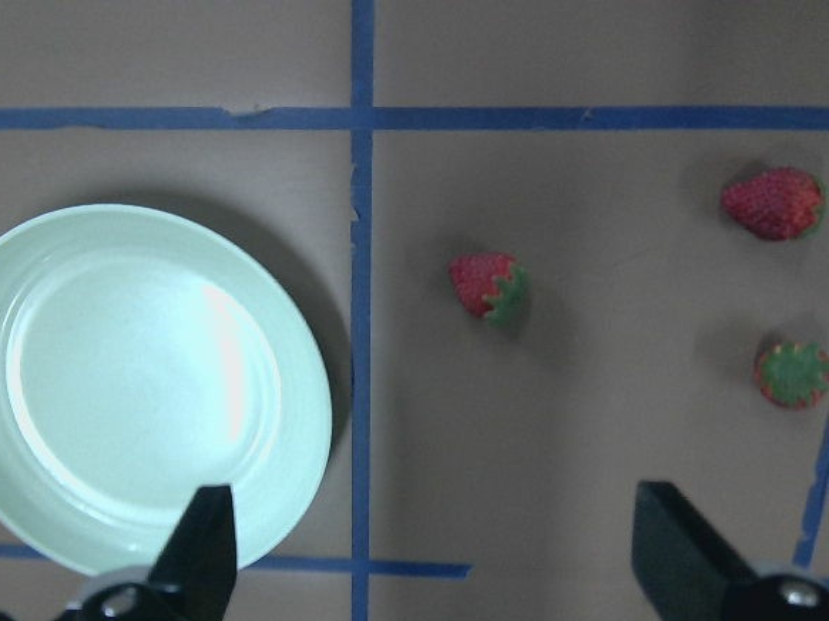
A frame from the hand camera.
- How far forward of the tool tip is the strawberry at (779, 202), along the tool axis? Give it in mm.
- 135 millimetres
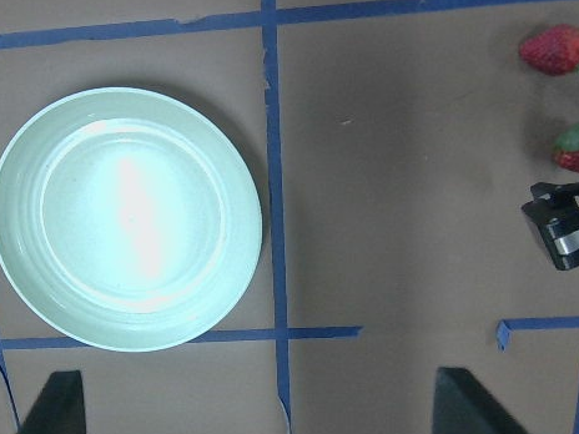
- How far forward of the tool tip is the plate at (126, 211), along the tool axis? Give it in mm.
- 277 millimetres
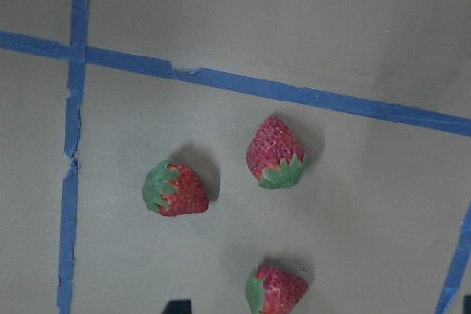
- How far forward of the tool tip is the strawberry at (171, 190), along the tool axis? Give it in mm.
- 81 millimetres
